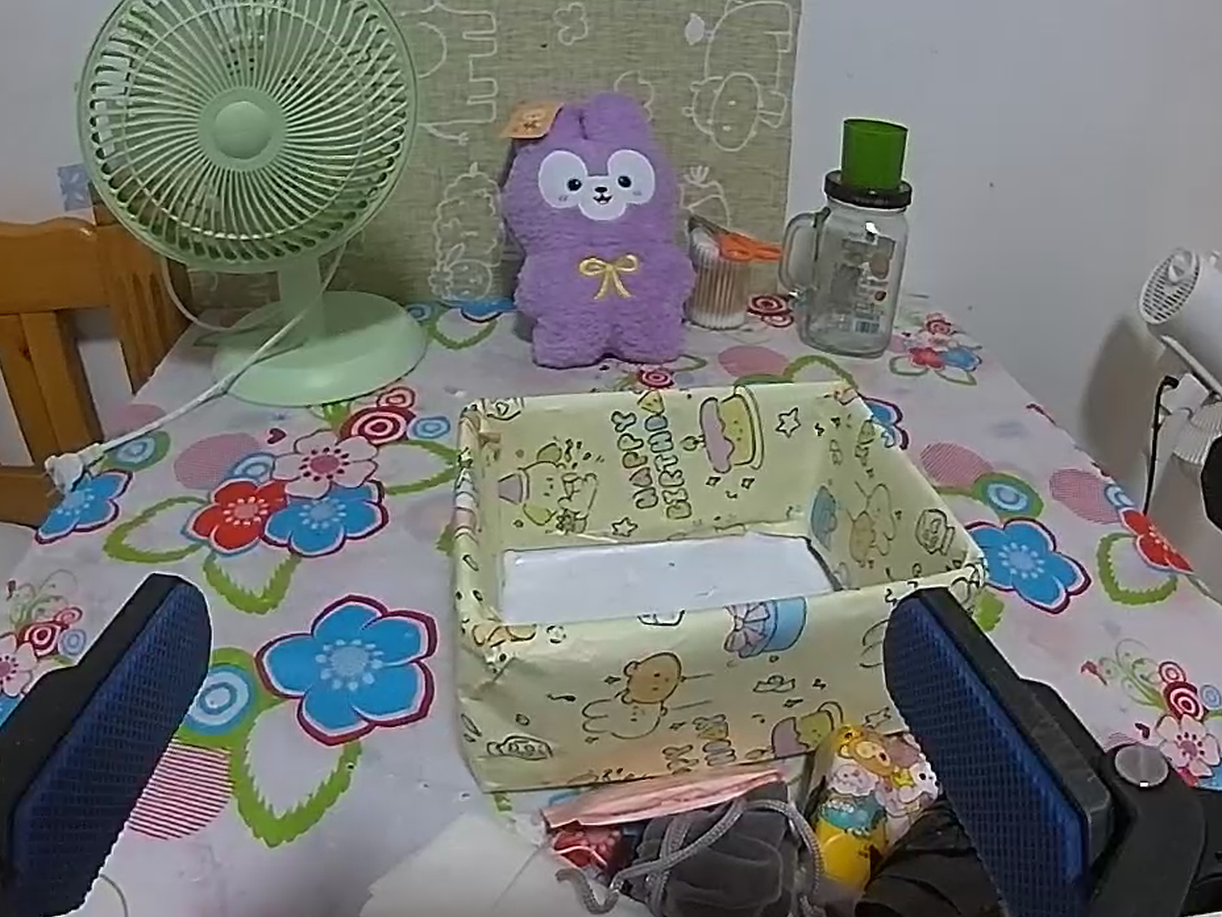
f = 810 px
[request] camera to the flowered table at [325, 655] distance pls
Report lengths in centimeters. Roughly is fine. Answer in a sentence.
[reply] The camera is 35 centimetres from the flowered table at [325, 655].
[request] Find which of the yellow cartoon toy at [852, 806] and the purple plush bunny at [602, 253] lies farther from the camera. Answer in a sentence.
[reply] The purple plush bunny sits farther back.
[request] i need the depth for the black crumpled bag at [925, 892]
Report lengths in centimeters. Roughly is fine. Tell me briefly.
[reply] Roughly 19 centimetres from the viewpoint.
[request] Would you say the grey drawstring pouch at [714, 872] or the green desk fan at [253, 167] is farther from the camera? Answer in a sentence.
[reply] The green desk fan is farther.
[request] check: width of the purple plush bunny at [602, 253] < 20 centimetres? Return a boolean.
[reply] True
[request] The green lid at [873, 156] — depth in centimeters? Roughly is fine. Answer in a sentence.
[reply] I'd say 57 centimetres.
